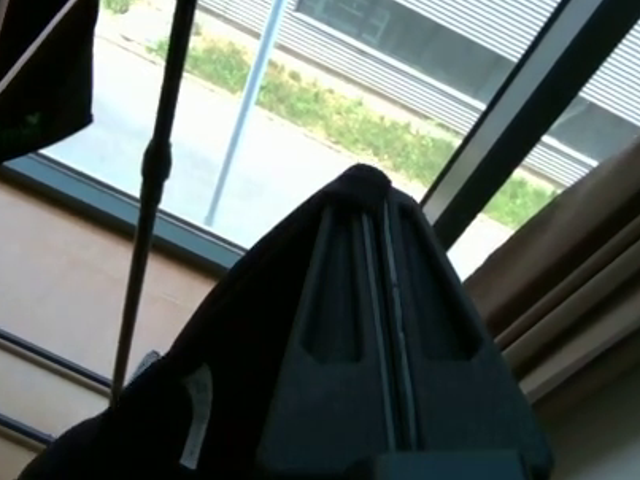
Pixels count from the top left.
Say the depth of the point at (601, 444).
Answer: 104.2 centimeters
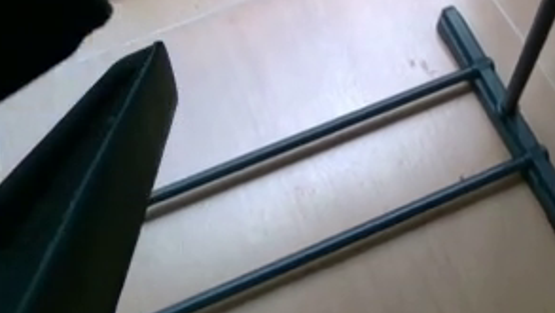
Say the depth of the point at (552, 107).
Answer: 88.1 centimeters
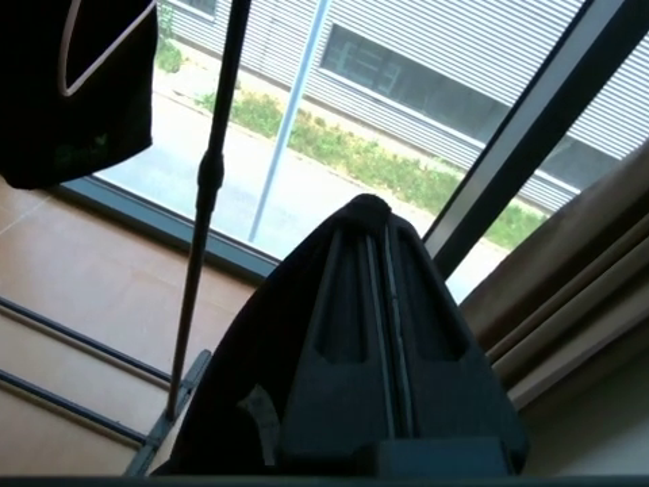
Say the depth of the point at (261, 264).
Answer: 137.9 centimeters
